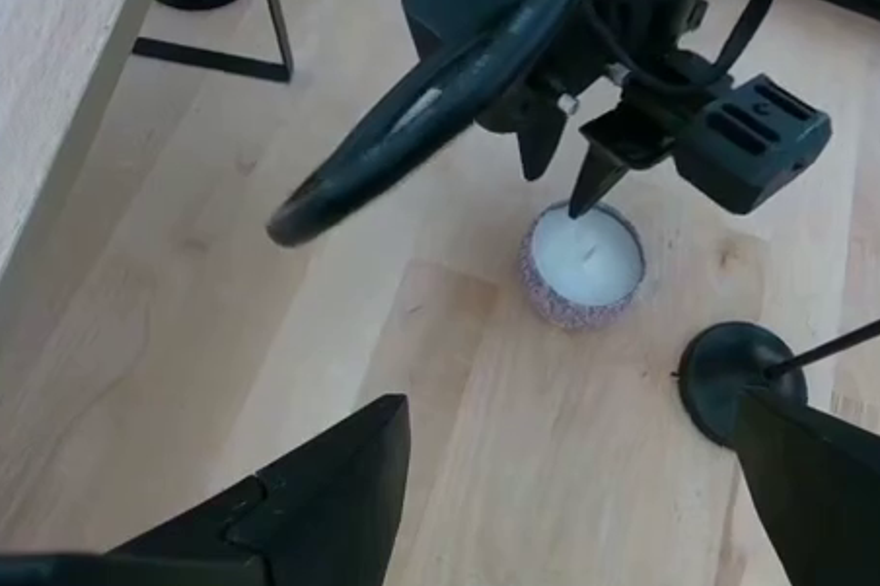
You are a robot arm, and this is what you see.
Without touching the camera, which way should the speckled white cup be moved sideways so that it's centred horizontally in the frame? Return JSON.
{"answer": "left"}
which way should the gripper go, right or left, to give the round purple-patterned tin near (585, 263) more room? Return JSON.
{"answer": "left"}
